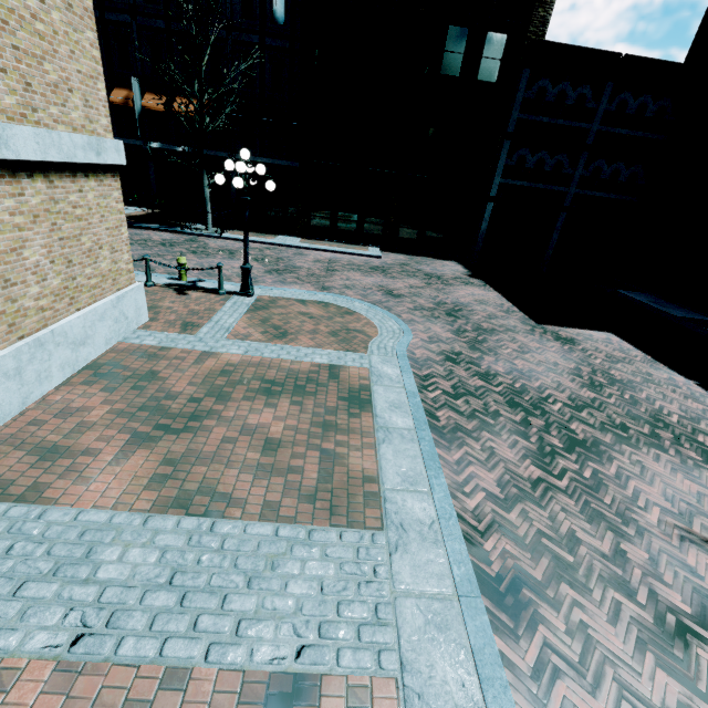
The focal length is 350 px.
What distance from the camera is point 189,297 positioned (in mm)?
9641

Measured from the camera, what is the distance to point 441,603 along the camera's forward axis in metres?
3.32

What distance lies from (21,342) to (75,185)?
8.61 feet

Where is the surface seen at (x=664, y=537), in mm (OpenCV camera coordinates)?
(3948, 2329, 4504)

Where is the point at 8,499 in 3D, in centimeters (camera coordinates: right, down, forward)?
(-365, 154, 374)

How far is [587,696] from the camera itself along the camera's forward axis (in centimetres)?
294

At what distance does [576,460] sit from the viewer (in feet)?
18.5

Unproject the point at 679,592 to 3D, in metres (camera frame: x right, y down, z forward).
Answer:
(3.56, 2.60, 3.86)

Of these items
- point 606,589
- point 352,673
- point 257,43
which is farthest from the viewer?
point 257,43

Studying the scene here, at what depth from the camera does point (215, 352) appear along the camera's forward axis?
7.09 meters

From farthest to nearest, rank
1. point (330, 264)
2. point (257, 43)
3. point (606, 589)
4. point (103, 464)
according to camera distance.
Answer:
point (257, 43)
point (330, 264)
point (103, 464)
point (606, 589)

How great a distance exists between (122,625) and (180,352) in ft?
16.0

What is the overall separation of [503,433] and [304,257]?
41.5ft

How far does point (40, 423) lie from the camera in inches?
188

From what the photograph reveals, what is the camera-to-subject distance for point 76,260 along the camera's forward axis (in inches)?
229

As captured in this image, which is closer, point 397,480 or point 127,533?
point 127,533

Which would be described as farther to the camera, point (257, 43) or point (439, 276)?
point (257, 43)

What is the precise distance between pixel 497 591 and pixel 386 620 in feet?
4.21

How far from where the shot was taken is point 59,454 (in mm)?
4359

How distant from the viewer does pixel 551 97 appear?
656 inches

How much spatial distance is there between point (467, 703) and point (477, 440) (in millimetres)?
3524

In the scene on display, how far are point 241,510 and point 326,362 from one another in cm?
371

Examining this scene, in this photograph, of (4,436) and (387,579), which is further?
(4,436)
